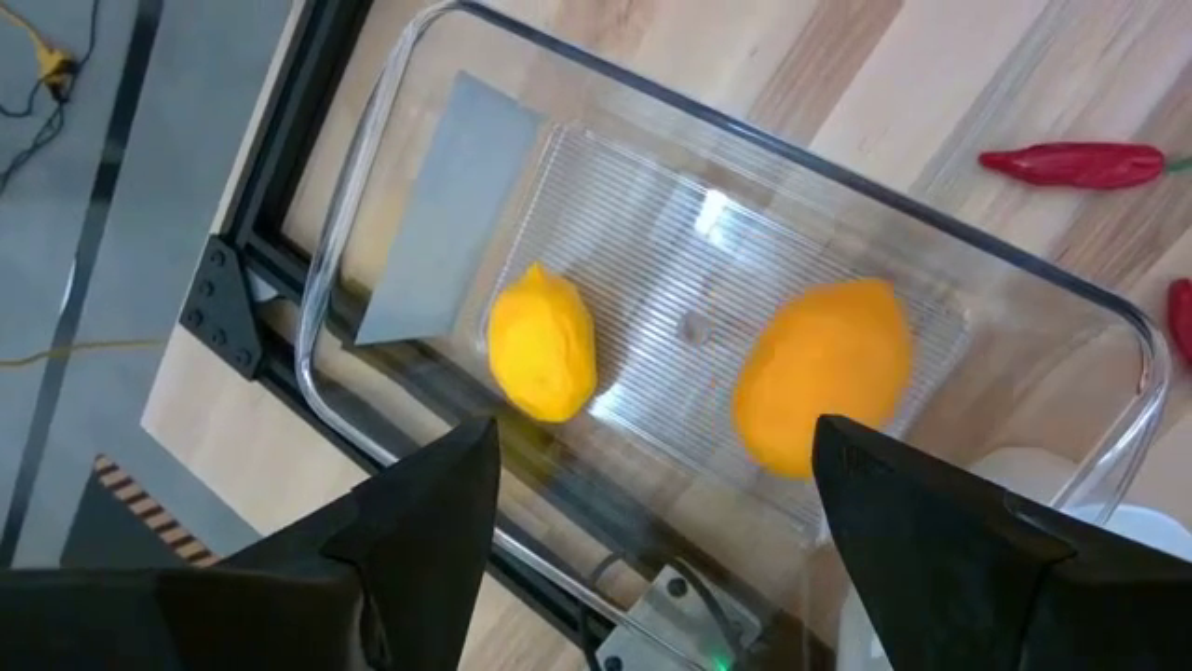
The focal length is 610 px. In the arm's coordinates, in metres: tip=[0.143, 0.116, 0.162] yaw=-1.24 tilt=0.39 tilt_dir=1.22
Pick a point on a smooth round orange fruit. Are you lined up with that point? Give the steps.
Smooth round orange fruit: at (820, 375)
Going straight down, the gripper lands at: (743, 346)
Offset right in the picture ≈ 0.032 m
Offset up in the picture ≈ -0.003 m
Picture right, in the arm's axes = (cos(yaw), sin(yaw)) = (cos(-1.24), sin(-1.24)) = (0.325, -0.946)
Picture up, in the arm's axes = (-sin(yaw), cos(yaw)) = (0.946, 0.325)
Move = offset right * picture right + offset up * picture up = 0.032 * (0.325, -0.946) + (-0.003) * (0.946, 0.325) = (0.008, -0.031) m
Goal = tip + move = (0.143, 0.116) + (0.008, -0.031) = (0.151, 0.085) m
Distance to move = sqrt(0.008^2 + (-0.031)^2) = 0.032 m
Lined up (within 0.02 m)? 0.032 >= 0.02, so no
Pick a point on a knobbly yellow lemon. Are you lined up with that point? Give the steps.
Knobbly yellow lemon: at (542, 345)
Going straight down, the gripper lands at: (743, 346)
Offset right in the picture ≈ -0.080 m
Offset up in the picture ≈ 0.002 m
Picture right, in the arm's axes = (cos(yaw), sin(yaw)) = (cos(-1.24), sin(-1.24)) = (0.325, -0.946)
Picture up, in the arm's axes = (-sin(yaw), cos(yaw)) = (0.946, 0.325)
Move = offset right * picture right + offset up * picture up = -0.080 * (0.325, -0.946) + 0.002 * (0.946, 0.325) = (-0.024, 0.076) m
Goal = tip + move = (0.143, 0.116) + (-0.024, 0.076) = (0.119, 0.192) m
Distance to move = sqrt((-0.024)^2 + 0.076^2) = 0.080 m
Lined up (within 0.02 m)? 0.080 >= 0.02, so no
